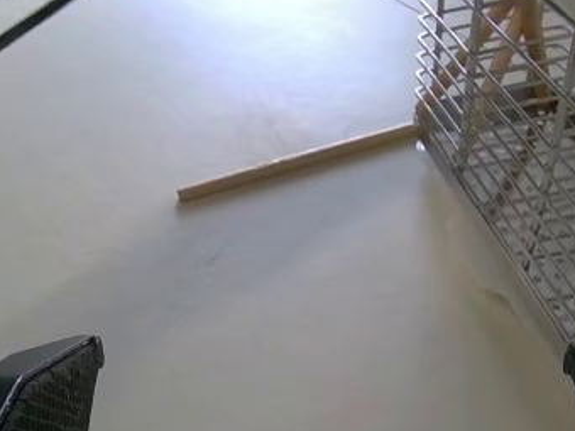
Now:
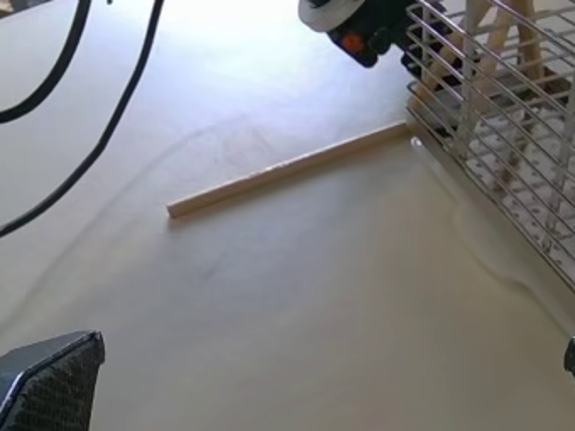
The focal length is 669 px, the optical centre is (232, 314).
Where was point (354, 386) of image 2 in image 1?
[333, 380]
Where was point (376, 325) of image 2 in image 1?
[361, 324]
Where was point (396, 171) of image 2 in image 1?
[400, 172]
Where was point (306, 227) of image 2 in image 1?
[308, 221]
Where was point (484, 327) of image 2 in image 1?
[462, 334]
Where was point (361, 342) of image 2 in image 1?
[345, 339]
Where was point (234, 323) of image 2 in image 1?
[229, 310]
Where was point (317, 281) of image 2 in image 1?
[311, 276]
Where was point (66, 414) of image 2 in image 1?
on the gripper
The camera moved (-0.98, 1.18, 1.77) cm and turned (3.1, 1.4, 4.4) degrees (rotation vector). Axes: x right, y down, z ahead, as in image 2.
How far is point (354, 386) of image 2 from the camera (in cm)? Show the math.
Same point in image 1: (333, 380)
Lens distortion: small
Without the rotation = (333, 380) rotated by (-3.1, -1.4, -4.4) degrees = (323, 409)
Shift in x = 323 − 354 = -31 px
Pixels from centre = 323 − 232 = 91 px
Depth = (focal length × move right − pixels from centre × move ahead) ÷ shift = (669 × (-0.98) − 91 × 1.77) ÷ (-31) = (-655.62 − 161.07) ÷ (-31) = -816.69 ÷ (-31) = 26.3 cm
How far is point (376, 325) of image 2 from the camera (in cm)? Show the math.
Same point in image 1: (361, 324)
Lens distortion: small
Without the rotation = (361, 324) rotated by (-3.1, -1.4, -4.4) degrees = (346, 351)
Shift in x = 346 − 376 = -30 px
Pixels from centre = 346 − 232 = 114 px
Depth = (focal length × move right − pixels from centre × move ahead) ÷ shift = (669 × (-0.98) − 114 × 1.77) ÷ (-30) = (-655.62 − 201.78) ÷ (-30) = -857.4 ÷ (-30) = 28.6 cm
